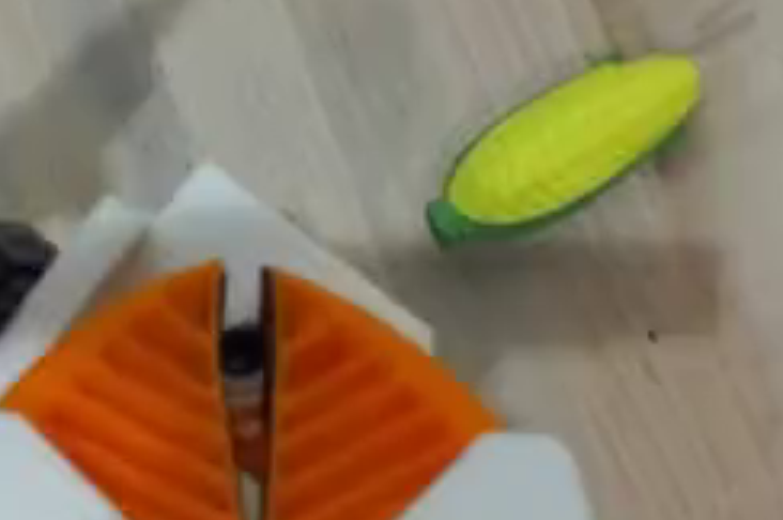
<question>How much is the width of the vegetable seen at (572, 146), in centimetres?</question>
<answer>The vegetable seen at (572, 146): about 3.4 cm.</answer>
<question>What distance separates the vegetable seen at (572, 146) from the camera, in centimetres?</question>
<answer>About 34.8 cm from the camera.</answer>
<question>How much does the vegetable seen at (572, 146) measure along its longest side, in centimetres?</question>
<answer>9.5 cm end to end.</answer>
